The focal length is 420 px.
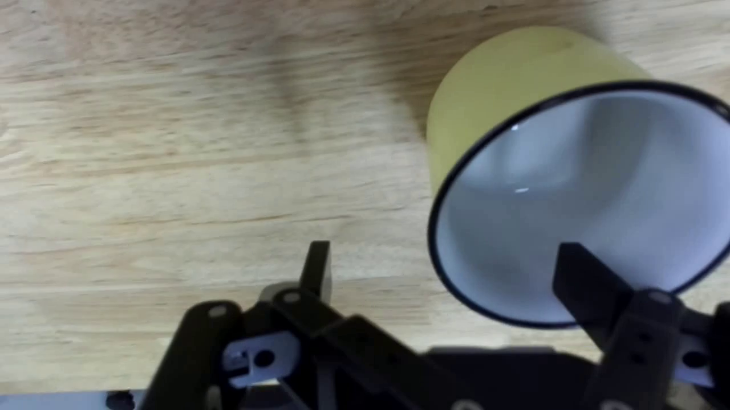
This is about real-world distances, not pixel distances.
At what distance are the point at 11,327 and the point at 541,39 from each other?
40.9 centimetres

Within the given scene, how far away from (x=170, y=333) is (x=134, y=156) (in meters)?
0.157

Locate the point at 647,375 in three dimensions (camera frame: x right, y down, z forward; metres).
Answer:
(0.053, 0.032, 0.080)

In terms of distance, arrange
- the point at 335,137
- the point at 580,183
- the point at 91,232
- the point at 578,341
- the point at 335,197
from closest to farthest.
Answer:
the point at 580,183, the point at 335,137, the point at 335,197, the point at 91,232, the point at 578,341

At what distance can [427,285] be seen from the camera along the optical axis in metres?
0.270

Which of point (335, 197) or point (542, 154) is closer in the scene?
point (542, 154)

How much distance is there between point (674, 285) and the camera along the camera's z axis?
0.481 feet

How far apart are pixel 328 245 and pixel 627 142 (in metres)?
0.126

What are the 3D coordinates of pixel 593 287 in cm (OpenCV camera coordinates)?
(7.2, 2.6, 13.4)

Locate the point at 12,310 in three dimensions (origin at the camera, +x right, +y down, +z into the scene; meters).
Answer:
(-0.261, 0.076, 0.308)

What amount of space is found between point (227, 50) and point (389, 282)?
0.164 m

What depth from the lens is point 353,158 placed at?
216mm

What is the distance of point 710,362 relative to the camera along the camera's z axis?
0.113 meters

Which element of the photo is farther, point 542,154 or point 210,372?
point 542,154

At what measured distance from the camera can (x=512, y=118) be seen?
0.373 ft

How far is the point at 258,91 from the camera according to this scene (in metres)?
0.197

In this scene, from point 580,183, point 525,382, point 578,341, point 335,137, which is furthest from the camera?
point 578,341

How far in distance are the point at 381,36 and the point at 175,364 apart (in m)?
0.147

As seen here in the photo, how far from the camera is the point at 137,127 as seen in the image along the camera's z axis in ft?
0.694

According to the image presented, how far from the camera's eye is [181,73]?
0.194m

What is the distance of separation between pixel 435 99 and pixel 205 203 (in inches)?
5.54

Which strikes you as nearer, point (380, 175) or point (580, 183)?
point (580, 183)

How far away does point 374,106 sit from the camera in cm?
19.8
